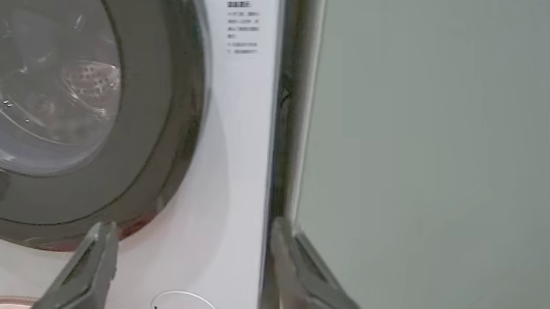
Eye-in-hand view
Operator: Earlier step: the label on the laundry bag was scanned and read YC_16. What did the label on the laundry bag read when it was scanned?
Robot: YC_16
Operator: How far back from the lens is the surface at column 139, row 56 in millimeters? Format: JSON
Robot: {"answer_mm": 363}
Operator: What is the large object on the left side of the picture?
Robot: It is a white front-loading washing machine or dryer.
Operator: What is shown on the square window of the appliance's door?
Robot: The window is round rather than square, and it is see-through with reflections on it.
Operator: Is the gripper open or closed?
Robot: It is open.
